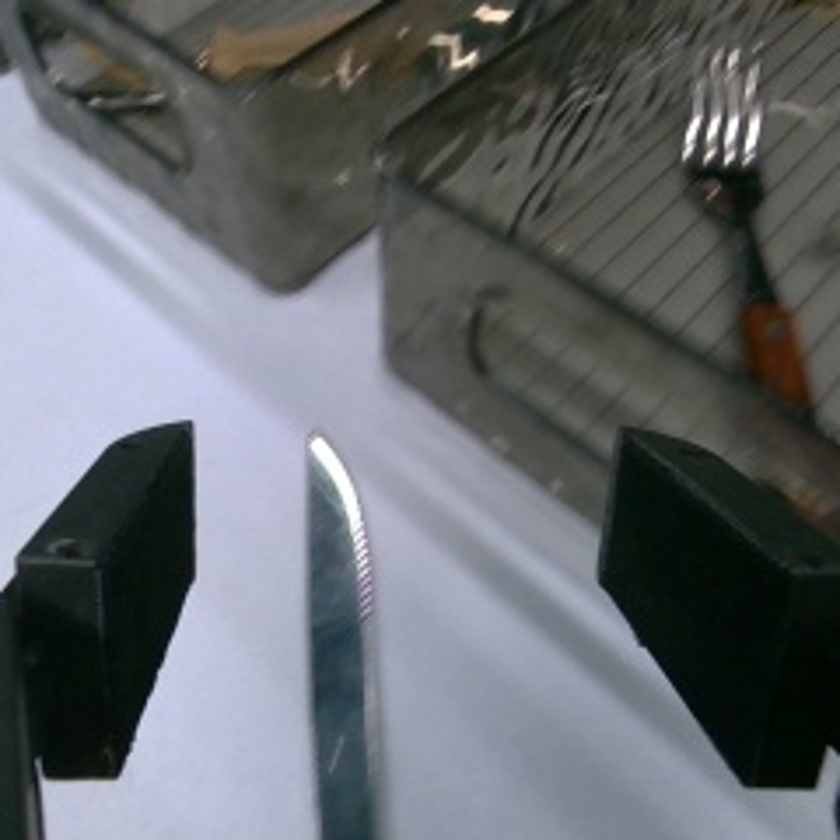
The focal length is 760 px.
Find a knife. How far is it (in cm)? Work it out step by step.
Pixel: (344, 645)
Edges: (309, 638), (372, 635)
Size in the image = sqrt((372 - 309)^2 + (638 - 635)^2) = 63 px
Physical size ≈ 1.5 cm
Distance from the camera = focal length * physical size / size in the image = 760 * 1.5 / 63 = 18.1 cm
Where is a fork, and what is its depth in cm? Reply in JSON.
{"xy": [719, 148], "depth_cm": 25.8}
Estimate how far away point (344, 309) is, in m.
0.238
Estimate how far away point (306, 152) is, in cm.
20.5
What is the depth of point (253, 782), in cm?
16.9
